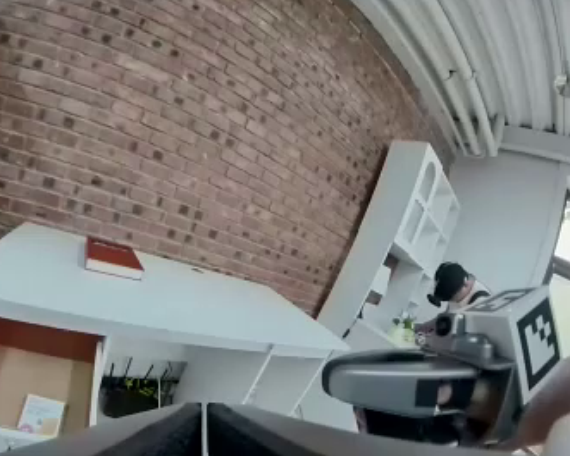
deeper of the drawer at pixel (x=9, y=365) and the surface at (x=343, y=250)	surface at (x=343, y=250)
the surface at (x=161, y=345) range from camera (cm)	101.6
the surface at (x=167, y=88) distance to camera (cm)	94.9
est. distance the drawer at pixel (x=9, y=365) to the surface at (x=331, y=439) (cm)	73.8
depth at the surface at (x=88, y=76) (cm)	74.6
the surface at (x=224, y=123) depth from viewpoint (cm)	113.7
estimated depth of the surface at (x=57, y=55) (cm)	65.6
